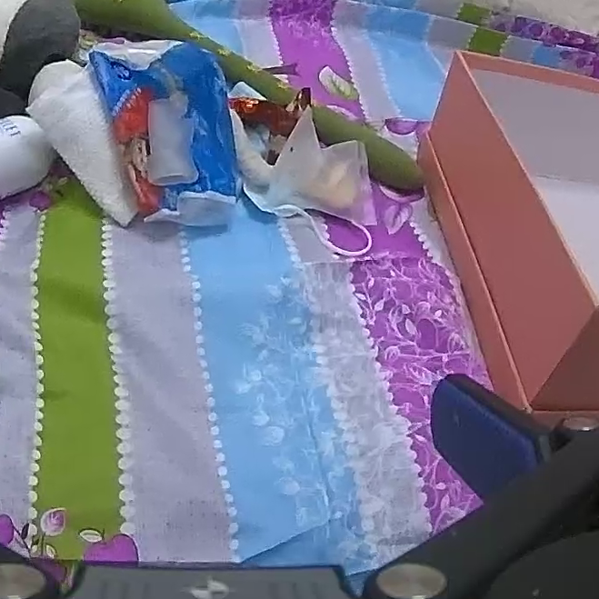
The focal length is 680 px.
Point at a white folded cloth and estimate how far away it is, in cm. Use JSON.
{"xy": [79, 124], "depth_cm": 49.6}
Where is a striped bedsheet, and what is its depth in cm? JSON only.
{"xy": [177, 341], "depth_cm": 42.5}
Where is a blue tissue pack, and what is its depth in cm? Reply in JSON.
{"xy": [174, 129], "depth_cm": 50.6}
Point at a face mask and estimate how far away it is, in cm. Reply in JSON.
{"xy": [305, 188], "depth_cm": 52.8}
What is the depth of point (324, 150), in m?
0.566
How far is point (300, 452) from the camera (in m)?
0.374
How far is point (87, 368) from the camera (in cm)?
39.9
